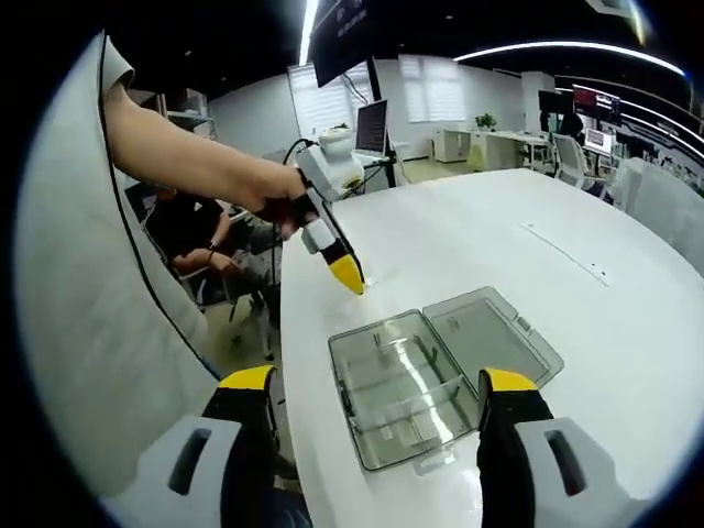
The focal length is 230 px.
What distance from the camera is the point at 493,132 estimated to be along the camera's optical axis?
3.133 meters

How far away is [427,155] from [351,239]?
4588mm

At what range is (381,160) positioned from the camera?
2.650ft

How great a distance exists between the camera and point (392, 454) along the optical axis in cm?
17.6

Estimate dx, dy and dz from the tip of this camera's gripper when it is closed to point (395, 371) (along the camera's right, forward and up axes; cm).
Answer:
(1.9, 13.3, -7.0)

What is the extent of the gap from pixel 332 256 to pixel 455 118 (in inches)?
203.99

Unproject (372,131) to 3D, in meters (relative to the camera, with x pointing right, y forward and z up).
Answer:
(0.009, 0.845, 0.568)

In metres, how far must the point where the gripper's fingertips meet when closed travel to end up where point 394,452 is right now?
0.140

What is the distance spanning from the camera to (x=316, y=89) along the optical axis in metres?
3.050

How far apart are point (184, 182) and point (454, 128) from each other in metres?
4.972

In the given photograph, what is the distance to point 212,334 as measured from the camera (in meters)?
1.435

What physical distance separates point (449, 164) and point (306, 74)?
125.21 inches

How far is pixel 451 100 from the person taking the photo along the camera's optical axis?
368.1 centimetres

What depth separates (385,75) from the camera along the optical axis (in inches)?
127.67

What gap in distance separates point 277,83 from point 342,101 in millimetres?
1232

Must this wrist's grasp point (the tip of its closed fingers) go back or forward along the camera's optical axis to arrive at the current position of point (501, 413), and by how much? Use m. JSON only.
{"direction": "back", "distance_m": 0.064}

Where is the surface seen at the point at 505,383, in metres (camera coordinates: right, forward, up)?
(0.061, 0.082, -0.052)

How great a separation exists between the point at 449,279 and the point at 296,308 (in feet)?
0.873

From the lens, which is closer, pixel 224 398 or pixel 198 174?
pixel 224 398

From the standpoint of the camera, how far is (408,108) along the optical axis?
3.704 meters

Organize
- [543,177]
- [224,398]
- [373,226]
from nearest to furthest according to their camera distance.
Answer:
[224,398] → [373,226] → [543,177]

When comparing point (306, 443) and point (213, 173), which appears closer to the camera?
point (306, 443)

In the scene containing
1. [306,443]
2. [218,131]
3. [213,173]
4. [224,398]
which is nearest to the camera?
[224,398]

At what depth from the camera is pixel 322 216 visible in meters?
0.246

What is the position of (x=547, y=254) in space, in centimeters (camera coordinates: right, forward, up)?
(37.0, 38.2, 2.8)

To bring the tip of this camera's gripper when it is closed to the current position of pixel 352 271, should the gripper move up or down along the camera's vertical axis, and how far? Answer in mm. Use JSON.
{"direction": "up", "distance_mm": 52}

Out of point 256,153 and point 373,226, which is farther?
point 256,153
